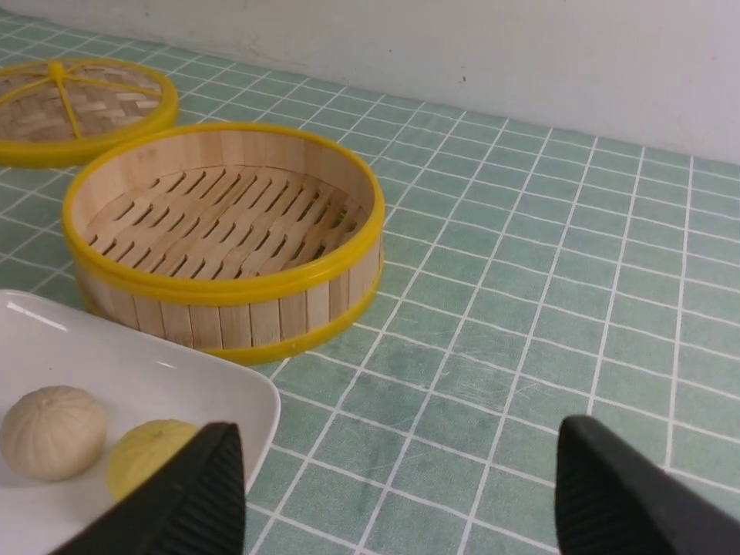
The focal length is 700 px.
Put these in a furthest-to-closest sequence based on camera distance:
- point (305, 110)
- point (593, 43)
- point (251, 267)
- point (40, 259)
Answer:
point (305, 110) → point (593, 43) → point (40, 259) → point (251, 267)

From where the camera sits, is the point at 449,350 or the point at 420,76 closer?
the point at 449,350

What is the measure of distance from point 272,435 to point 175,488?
297mm

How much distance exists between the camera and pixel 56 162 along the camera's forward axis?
640 millimetres

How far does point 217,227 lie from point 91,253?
113mm

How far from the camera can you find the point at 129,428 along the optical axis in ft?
1.328

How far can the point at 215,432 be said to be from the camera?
10.9 cm

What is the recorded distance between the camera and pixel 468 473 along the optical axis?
0.397 metres

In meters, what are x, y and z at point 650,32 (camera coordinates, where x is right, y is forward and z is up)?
(0.268, 0.675, 0.234)

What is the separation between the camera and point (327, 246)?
0.518 metres

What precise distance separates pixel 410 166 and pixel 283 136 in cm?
14.7

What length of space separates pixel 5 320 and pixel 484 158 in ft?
1.483

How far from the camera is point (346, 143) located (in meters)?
0.714

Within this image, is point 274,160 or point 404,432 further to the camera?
point 274,160

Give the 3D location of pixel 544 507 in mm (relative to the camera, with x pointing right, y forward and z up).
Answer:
(96, 382, -126)

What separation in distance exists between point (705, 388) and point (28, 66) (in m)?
0.728

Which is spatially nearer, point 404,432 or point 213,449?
point 213,449

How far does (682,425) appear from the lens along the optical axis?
1.424 ft

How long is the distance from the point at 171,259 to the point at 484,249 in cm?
24.8

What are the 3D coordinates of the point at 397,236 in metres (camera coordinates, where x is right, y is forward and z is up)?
(0.023, 0.585, 0.035)

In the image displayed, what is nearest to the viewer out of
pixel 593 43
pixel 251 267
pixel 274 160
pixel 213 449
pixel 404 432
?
pixel 213 449

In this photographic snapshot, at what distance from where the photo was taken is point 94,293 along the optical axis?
1.493 feet

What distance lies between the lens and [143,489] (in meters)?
0.092
